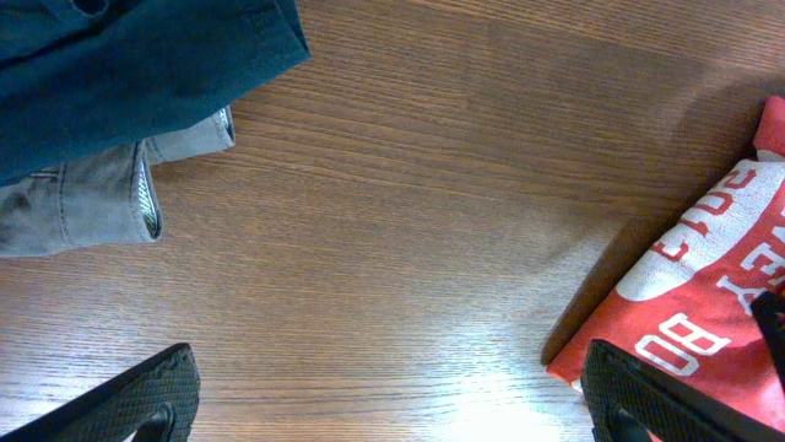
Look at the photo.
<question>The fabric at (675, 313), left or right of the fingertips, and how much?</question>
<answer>right 192 mm</answer>
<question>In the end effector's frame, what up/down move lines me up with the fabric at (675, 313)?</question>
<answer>down 102 mm</answer>
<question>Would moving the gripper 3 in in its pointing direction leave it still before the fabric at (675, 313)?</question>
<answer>yes</answer>
